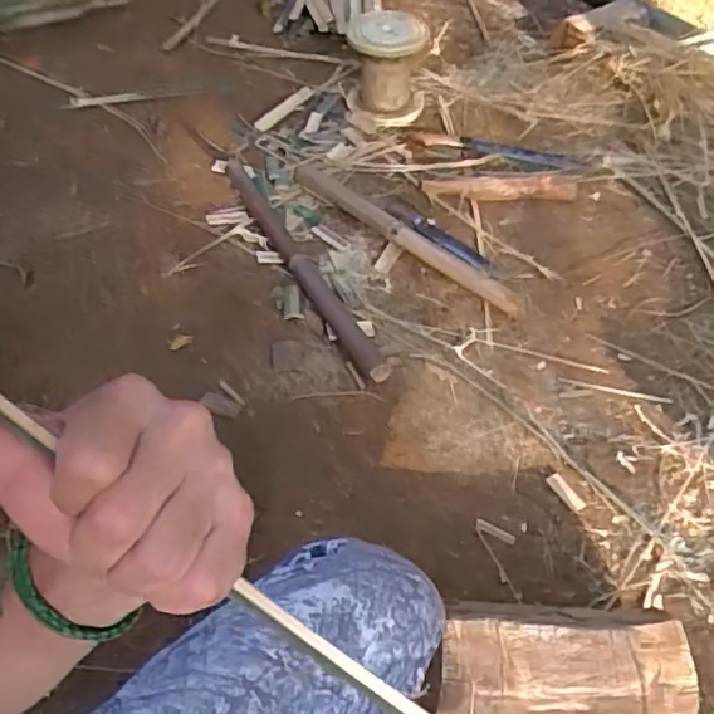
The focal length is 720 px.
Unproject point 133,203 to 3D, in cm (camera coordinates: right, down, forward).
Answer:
(-47.5, -32.8, 152.5)

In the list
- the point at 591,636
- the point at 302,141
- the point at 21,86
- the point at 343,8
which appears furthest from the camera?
the point at 343,8

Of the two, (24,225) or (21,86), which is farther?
(21,86)

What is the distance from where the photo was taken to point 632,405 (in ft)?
3.96

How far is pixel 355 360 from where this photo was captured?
1208 millimetres

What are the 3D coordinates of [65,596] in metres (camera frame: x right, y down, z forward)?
(-0.139, 0.115, 0.343)

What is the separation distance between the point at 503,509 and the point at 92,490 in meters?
0.89

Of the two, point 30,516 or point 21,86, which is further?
point 21,86

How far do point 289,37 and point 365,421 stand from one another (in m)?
1.46

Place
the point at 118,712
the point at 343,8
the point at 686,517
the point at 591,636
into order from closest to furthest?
the point at 118,712
the point at 591,636
the point at 686,517
the point at 343,8

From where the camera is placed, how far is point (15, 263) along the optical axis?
138.1 cm

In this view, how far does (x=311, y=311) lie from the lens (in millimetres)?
1280

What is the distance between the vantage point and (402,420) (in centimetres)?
114.1

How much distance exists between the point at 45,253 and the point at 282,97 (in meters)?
0.82

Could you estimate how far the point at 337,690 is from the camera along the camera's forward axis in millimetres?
568

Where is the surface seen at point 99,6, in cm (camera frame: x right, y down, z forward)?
(-80.7, -109.9, 224.8)

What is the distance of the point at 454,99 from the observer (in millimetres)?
1876

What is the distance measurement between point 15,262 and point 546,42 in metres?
1.54

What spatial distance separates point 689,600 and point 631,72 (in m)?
1.30

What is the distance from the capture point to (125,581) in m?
0.25

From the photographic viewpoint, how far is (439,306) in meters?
1.33

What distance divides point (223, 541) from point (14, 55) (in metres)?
2.08

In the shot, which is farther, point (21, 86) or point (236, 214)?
point (21, 86)
